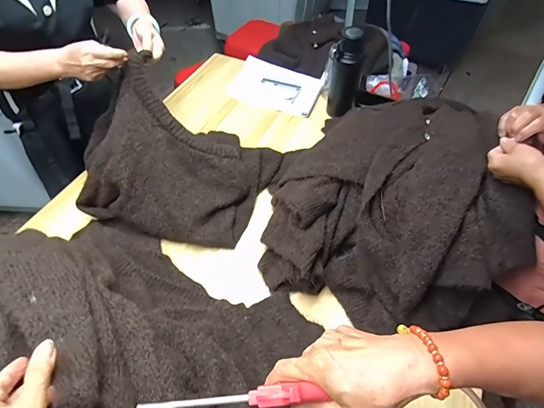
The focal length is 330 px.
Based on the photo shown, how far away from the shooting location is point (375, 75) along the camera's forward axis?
3.729ft

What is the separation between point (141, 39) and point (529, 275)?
35.42 inches

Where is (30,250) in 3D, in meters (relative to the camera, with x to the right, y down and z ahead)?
(-0.343, 0.066, 0.471)

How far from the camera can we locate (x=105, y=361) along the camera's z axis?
1.243 feet

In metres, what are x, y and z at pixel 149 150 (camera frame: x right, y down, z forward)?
(-0.260, -0.114, 0.705)

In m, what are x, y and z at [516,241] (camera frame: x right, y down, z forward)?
(0.419, 0.065, 0.568)

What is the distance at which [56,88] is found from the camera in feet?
2.533

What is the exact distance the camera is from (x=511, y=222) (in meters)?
0.562

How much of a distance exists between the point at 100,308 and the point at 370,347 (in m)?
0.327

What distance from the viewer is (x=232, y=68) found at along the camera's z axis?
3.603ft

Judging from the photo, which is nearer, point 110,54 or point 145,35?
point 110,54

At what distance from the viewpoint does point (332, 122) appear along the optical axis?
0.935 meters

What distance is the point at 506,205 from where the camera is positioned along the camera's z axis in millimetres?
558

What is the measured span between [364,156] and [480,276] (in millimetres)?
298

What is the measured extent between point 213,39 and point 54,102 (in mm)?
1711

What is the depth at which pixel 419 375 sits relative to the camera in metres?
0.274

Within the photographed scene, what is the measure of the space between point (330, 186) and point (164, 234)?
37.1cm

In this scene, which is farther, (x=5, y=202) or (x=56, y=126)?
(x=5, y=202)

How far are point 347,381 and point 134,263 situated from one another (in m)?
0.519

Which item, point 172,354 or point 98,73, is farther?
point 98,73

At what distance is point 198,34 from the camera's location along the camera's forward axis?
2.276 m

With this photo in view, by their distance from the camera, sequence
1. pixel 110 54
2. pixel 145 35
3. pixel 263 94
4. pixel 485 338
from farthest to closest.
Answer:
1. pixel 263 94
2. pixel 145 35
3. pixel 110 54
4. pixel 485 338

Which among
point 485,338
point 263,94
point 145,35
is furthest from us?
point 263,94
